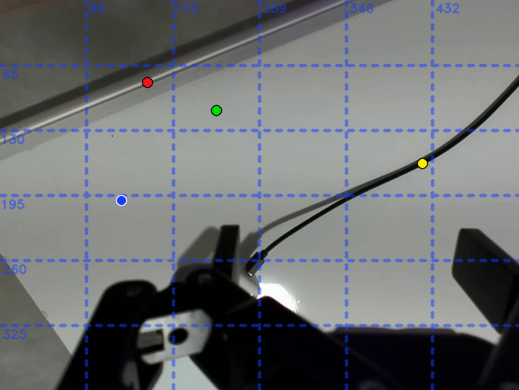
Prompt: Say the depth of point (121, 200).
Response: About 300mm.

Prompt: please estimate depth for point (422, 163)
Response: About 324mm.

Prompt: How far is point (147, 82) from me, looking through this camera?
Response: About 279mm.

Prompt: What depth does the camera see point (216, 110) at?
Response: About 293mm.

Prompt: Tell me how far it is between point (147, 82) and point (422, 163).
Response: About 224mm.

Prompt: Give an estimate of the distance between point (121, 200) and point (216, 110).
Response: About 97mm.

